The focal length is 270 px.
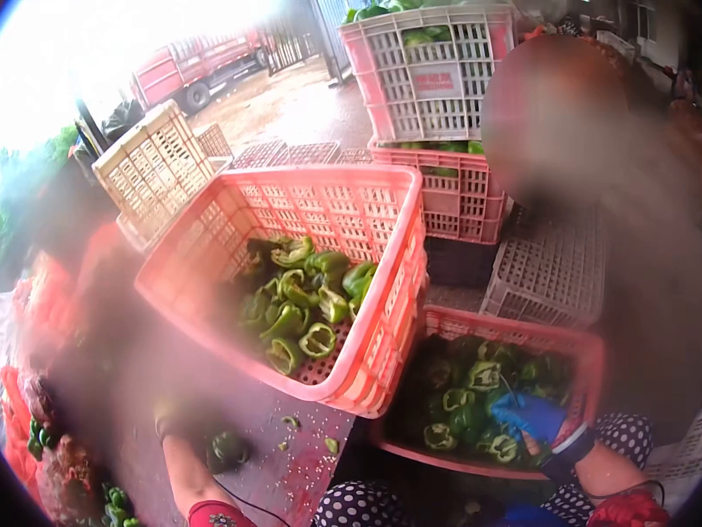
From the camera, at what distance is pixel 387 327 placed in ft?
1.165

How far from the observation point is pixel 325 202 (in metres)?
0.522

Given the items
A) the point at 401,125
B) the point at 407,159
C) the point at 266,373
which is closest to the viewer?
the point at 266,373

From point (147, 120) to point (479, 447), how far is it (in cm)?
113.6

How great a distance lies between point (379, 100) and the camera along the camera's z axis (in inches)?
18.93

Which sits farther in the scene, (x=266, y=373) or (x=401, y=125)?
(x=401, y=125)

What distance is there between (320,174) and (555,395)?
0.775 metres

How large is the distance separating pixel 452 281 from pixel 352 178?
692 millimetres

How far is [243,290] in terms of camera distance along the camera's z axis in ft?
2.134

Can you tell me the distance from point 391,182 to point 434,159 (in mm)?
198

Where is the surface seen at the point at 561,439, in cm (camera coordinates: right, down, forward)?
(30.4, 27.0, 24.0)

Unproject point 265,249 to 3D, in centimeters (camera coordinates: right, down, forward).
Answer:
(-21.7, -3.4, 65.8)

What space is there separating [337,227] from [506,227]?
1.704ft

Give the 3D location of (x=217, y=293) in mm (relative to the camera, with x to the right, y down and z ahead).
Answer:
(-341, 81, 630)

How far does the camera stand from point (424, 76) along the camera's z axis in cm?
41.2

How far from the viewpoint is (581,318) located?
19.35 inches

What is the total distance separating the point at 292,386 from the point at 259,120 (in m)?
3.133

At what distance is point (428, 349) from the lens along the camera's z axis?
677 millimetres

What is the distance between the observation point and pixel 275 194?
1.863ft

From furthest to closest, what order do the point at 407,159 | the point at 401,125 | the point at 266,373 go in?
the point at 407,159 → the point at 401,125 → the point at 266,373

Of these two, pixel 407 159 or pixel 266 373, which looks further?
pixel 407 159

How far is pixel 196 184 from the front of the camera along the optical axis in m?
0.667
